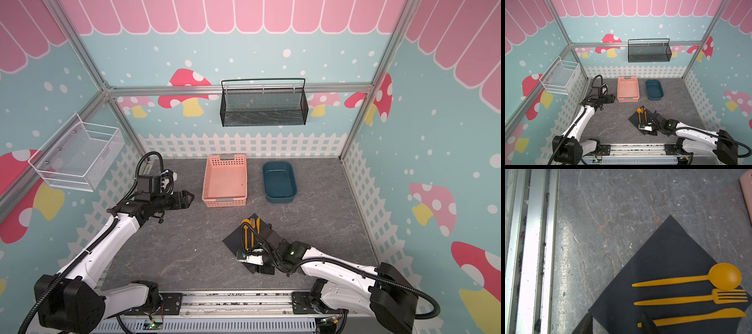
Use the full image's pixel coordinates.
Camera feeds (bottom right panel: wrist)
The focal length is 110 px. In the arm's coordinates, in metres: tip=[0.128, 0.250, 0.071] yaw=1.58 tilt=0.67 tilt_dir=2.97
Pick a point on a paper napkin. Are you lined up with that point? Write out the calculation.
Paper napkin: at (672, 254)
Spot straight below the gripper: (609, 305)
Gap right in the picture ≈ 0.107 m
Gap up in the picture ≈ 0.073 m
Picture right, in the arm's axes = (cos(yaw), sin(yaw)) = (cos(1.58), sin(1.58)) = (-0.009, 1.000)
Picture up, in the arm's axes = (-sin(yaw), cos(yaw)) = (-1.000, -0.009)
Move = gap right * picture right + gap up * picture up = 0.107 * (-0.009, 1.000) + 0.073 * (-1.000, -0.009) = (-0.074, 0.106) m
Goal = tip + move = (0.128, 0.250) + (-0.074, 0.106) = (0.054, 0.356) m
Distance to move = sqrt((-0.074)^2 + 0.106^2) = 0.129 m
Lined up (within 0.02 m)? 0.129 >= 0.02, so no
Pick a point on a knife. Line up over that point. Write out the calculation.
Knife: at (705, 316)
Spot straight below the gripper: (609, 305)
Gap right in the picture ≈ 0.154 m
Gap up in the picture ≈ -0.020 m
Picture right, in the arm's axes = (cos(yaw), sin(yaw)) = (cos(1.58), sin(1.58)) = (-0.009, 1.000)
Picture up, in the arm's axes = (-sin(yaw), cos(yaw)) = (-1.000, -0.009)
Move = gap right * picture right + gap up * picture up = 0.154 * (-0.009, 1.000) + (-0.020) * (-1.000, -0.009) = (0.019, 0.154) m
Goal = tip + move = (0.128, 0.250) + (0.019, 0.154) = (0.147, 0.404) m
Distance to move = sqrt(0.019^2 + 0.154^2) = 0.155 m
Lined up already (within 0.02 m)? 0.155 >= 0.02, so no
